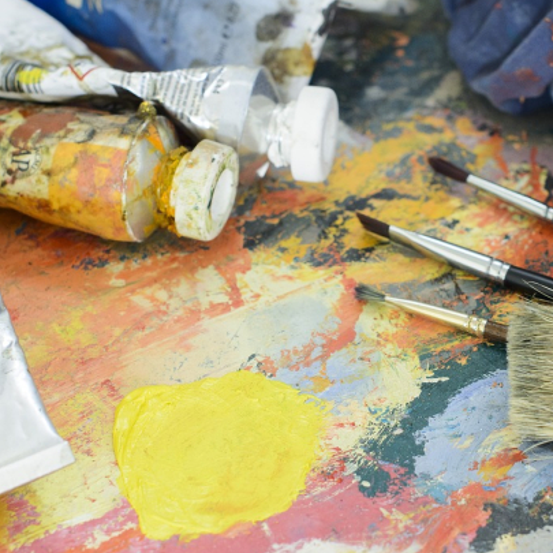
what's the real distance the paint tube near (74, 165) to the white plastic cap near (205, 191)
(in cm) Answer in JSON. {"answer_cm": 4.1}
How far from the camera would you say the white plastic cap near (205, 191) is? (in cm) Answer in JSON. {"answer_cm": 33.8}
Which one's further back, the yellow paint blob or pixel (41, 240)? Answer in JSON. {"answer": "pixel (41, 240)"}
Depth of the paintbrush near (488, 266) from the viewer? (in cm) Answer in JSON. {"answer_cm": 34.6}
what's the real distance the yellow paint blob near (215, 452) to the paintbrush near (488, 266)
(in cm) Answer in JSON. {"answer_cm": 10.0}
